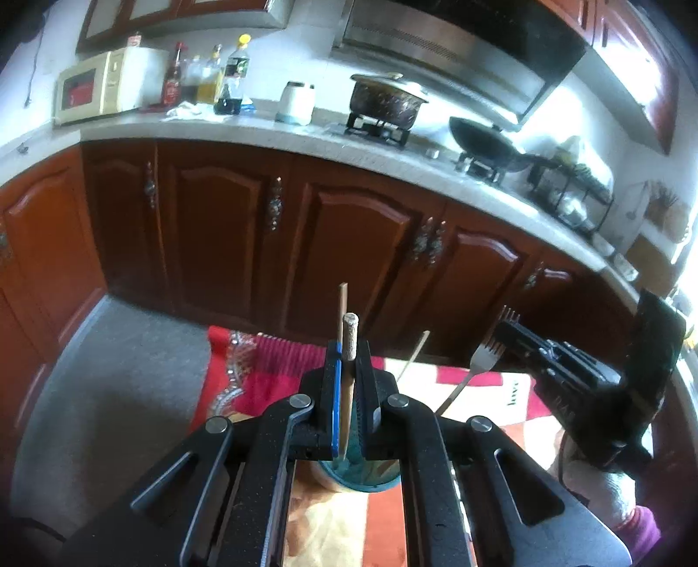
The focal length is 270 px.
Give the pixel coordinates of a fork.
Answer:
[473, 371]

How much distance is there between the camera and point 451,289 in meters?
0.809

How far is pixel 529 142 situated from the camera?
928 mm

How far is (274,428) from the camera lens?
0.208 feet

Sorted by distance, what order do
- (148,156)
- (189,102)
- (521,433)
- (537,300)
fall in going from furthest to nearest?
(537,300)
(189,102)
(148,156)
(521,433)

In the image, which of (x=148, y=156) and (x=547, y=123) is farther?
(x=547, y=123)

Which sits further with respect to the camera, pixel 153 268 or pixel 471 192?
pixel 153 268

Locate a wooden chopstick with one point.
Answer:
(348,375)

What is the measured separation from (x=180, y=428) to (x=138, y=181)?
793 mm

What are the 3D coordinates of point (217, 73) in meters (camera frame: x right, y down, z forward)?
(-0.438, -0.731, 0.633)

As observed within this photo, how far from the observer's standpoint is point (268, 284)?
82.0 centimetres

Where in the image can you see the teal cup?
[358,473]

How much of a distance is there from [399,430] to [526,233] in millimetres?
823

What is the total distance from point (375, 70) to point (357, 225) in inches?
29.29

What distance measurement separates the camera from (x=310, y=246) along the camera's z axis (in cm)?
73.3

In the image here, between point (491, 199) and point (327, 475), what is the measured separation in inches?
27.04

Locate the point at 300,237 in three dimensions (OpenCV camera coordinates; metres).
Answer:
(-0.121, -0.131, 0.716)

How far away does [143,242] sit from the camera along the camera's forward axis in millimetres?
717

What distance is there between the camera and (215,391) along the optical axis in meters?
0.354

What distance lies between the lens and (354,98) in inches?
26.22
